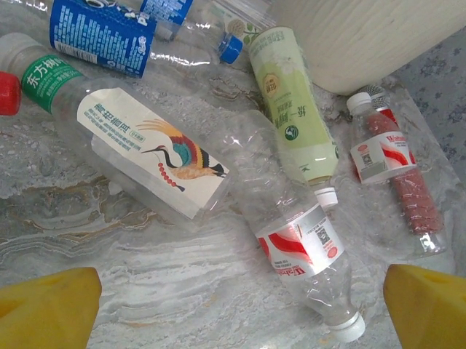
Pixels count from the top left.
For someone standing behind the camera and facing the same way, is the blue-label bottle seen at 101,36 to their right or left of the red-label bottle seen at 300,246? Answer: left
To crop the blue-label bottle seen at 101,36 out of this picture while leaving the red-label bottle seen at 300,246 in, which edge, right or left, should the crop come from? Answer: left
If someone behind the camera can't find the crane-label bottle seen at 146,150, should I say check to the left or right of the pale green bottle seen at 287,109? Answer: left
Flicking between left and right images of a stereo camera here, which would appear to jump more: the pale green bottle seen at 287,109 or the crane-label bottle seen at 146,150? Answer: the crane-label bottle
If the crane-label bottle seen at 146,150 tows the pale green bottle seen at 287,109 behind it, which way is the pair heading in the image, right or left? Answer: left
